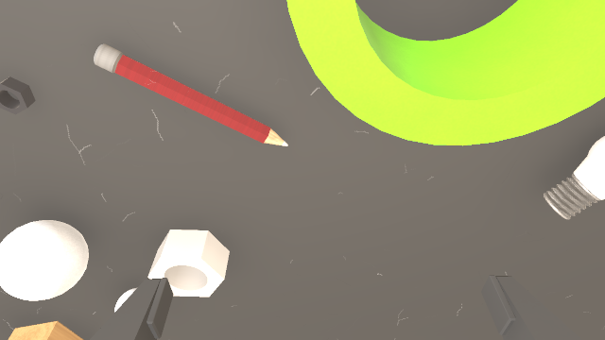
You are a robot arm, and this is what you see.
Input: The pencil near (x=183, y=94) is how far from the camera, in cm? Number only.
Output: 15.5
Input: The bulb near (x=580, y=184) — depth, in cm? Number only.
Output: 17.5
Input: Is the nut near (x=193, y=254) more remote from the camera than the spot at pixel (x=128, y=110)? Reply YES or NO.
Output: YES
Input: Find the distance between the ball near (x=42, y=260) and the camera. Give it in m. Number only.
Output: 0.187
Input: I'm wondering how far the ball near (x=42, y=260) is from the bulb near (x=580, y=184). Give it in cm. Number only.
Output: 26.4
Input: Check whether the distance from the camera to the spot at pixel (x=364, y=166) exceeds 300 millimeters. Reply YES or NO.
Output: NO
